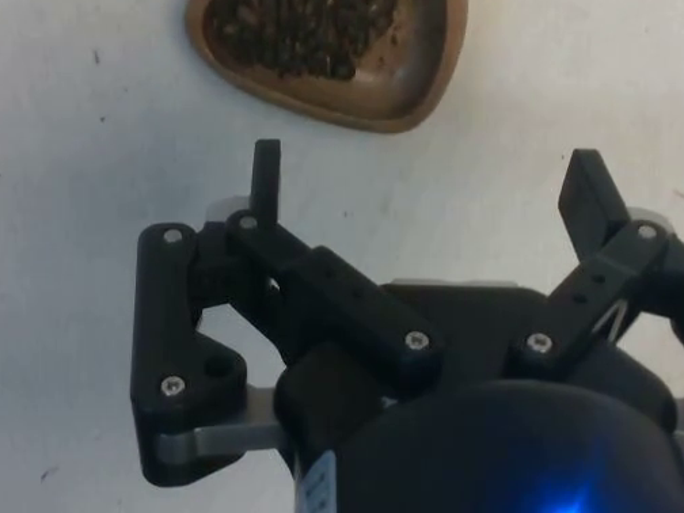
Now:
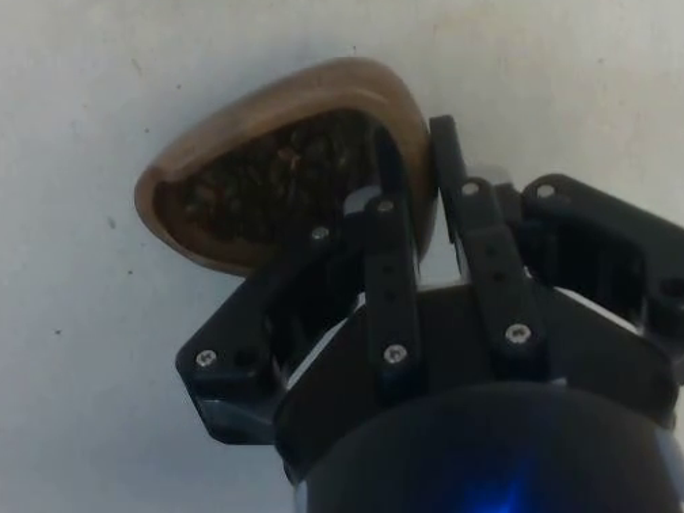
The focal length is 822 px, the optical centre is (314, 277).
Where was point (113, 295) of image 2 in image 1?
[76, 142]
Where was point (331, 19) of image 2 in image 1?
out of view
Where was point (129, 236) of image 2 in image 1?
[114, 77]
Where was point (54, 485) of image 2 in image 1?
out of view
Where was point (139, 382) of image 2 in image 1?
[80, 246]
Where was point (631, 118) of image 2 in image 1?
[657, 42]
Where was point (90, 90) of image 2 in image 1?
out of view
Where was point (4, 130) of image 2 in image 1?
out of view
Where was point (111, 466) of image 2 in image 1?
[22, 336]
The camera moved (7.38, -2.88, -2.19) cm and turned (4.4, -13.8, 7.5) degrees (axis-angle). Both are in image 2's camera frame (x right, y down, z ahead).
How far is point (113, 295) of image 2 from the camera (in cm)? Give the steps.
Same point in image 1: (76, 142)
Lens distortion: small
Without the rotation = (76, 142) rotated by (-4.4, 13.8, -7.5) degrees = (270, 228)
Shift in x = 270 − 113 = 157 px
Pixels from centre = 270 − 314 = -44 px
Depth = (focal length × move right − pixels from centre × move ahead) ÷ shift = (822 × 7.38 − (-44) × (-2.19)) ÷ 157 = (6066.36 − 96.36) ÷ 157 = 5970 ÷ 157 = 38.0 cm
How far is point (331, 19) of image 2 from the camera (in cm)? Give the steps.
Same point in image 1: out of view, so can't triangulate
Depth ≈ 29.2 cm
